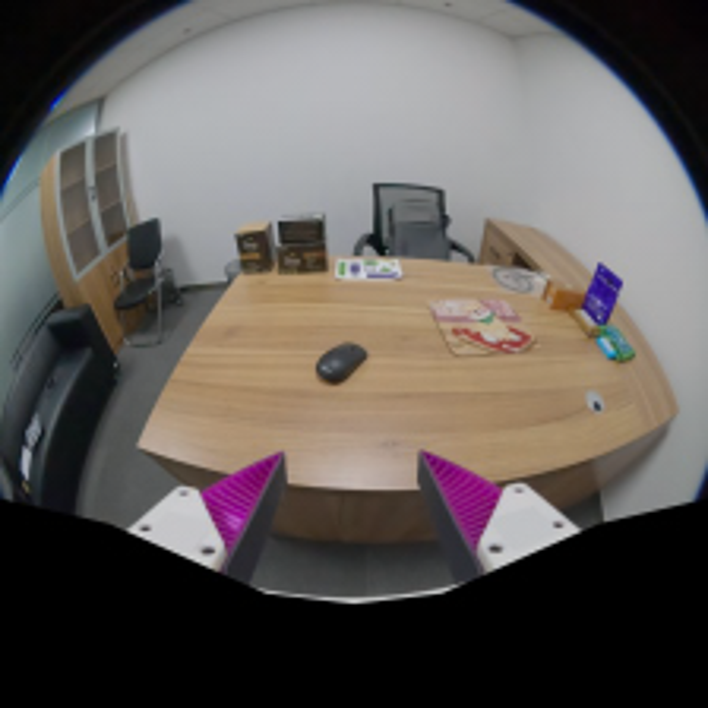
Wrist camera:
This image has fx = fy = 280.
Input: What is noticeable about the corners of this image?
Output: They are black, from the fisheye lens.
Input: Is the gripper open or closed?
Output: It is open.
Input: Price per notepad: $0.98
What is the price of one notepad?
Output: One notepad costs $0.98.
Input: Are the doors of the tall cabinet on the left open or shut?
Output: The tall cabinet's doors are shut.
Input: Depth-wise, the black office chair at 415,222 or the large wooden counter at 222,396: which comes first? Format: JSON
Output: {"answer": "large wooden counter"}
